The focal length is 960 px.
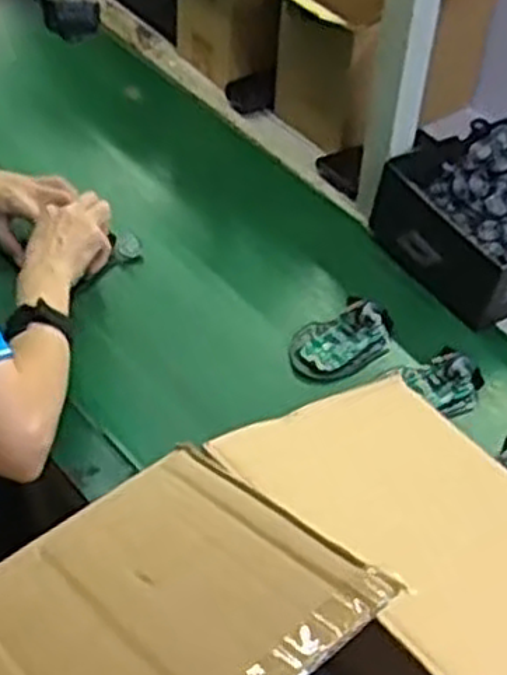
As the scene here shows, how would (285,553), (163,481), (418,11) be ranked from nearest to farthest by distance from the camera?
(285,553), (163,481), (418,11)

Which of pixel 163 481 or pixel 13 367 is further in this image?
pixel 13 367

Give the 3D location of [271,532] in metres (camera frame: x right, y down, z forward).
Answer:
(0.009, 0.096, 0.462)

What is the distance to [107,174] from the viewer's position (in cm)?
115.5

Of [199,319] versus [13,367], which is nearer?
[13,367]

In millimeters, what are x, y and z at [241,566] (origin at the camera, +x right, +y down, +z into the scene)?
(-6, 110, 448)

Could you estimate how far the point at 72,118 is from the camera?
1.222 m

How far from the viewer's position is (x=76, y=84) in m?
1.265

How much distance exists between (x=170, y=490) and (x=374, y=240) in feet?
2.018

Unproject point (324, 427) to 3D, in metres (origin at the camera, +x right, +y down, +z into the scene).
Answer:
(0.044, 0.058, 0.597)

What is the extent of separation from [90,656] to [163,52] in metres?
1.027

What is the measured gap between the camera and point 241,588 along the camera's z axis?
43.7cm

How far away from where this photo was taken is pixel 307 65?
1161 millimetres

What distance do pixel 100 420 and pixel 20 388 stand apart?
14.4cm

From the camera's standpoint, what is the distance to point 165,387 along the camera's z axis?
91.6 cm

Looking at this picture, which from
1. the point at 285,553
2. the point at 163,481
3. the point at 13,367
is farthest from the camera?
the point at 13,367

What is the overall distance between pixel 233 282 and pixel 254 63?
1.083 ft

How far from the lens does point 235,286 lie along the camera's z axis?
102.3 cm

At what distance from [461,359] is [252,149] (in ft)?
1.352

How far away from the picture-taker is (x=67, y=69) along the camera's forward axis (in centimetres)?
128.6

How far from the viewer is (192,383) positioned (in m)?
0.921

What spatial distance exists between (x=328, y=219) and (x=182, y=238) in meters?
0.167
